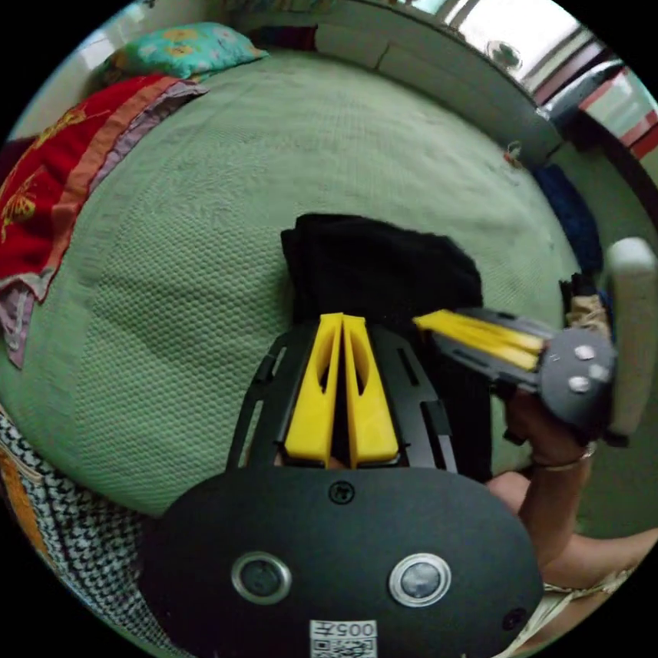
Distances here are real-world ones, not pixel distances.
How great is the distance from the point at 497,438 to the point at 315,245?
1.401ft

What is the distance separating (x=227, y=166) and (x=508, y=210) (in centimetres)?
81.2

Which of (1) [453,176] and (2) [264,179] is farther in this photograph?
(1) [453,176]

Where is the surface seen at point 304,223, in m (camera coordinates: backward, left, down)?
(-0.226, 0.029, -0.119)

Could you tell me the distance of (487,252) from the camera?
0.385 metres

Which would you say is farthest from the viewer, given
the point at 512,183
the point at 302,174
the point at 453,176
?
the point at 512,183

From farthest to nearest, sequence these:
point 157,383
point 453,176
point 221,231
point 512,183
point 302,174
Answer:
point 512,183 > point 453,176 > point 302,174 > point 221,231 > point 157,383

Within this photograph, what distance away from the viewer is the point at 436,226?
1.127ft

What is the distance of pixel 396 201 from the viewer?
1.072 feet

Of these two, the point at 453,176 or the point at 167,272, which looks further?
the point at 453,176

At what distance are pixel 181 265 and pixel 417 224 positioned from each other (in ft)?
1.190

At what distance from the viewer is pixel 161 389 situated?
19.8 centimetres

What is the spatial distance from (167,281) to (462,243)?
496 millimetres

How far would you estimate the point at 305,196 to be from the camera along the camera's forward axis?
280 millimetres

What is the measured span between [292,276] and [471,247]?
382 mm

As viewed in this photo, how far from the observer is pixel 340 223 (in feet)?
0.762

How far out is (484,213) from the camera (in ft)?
1.382

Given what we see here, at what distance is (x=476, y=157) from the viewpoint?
596mm

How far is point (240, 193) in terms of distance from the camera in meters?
0.259

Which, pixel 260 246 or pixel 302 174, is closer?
pixel 260 246

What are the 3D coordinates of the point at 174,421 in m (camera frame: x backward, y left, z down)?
(-0.193, 0.175, 0.102)

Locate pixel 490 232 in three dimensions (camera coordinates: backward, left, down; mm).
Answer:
(-409, -398, -244)

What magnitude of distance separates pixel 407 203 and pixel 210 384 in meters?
0.412
